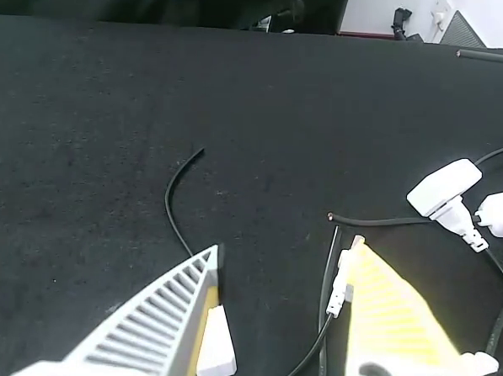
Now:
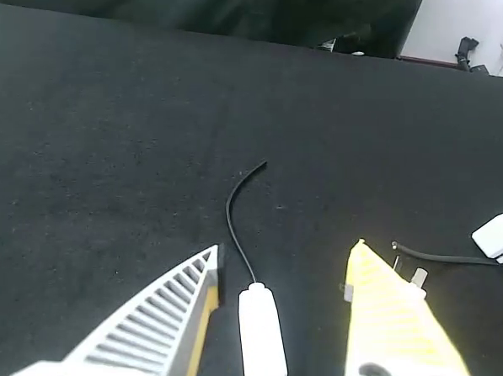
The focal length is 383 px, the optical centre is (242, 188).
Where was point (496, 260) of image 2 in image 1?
[429, 217]
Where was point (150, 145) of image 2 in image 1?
[80, 144]
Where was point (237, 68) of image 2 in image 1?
[166, 56]
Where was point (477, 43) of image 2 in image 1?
[410, 13]
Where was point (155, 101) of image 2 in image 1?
[82, 98]
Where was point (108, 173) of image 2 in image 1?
[36, 179]
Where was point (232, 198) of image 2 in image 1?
[171, 189]
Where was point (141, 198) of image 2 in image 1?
[74, 201]
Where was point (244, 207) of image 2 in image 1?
[184, 197]
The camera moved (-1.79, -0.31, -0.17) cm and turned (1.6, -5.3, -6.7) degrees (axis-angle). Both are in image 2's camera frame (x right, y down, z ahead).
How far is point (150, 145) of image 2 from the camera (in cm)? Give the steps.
Same point in image 1: (80, 144)
Lens distortion: small
Without the rotation = (80, 144) rotated by (-1.6, 5.3, 6.7) degrees = (126, 140)
Parallax in x = 126 − 150 = -24 px
Pixels from centre = 126 − 242 = -116 px
Depth = (focal length × move right − pixels from centre × move ahead) / parallax = (383 × (-1.79) − (-116) × (-0.17)) / (-24) = (-685.57 − 19.72) / (-24) = -705.29 / (-24) = 29.4 cm
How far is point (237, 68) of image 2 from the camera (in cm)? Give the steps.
Same point in image 1: (166, 56)
Lens distortion: small
Without the rotation = (166, 56) rotated by (-1.6, 5.3, 6.7) degrees = (218, 64)
Parallax in x = 218 − 237 = -19 px
Pixels from centre = 218 − 242 = -24 px
Depth = (focal length × move right − pixels from centre × move ahead) / parallax = (383 × (-1.79) − (-24) × (-0.17)) / (-19) = (-685.57 − 4.08) / (-19) = -689.65 / (-19) = 36.3 cm
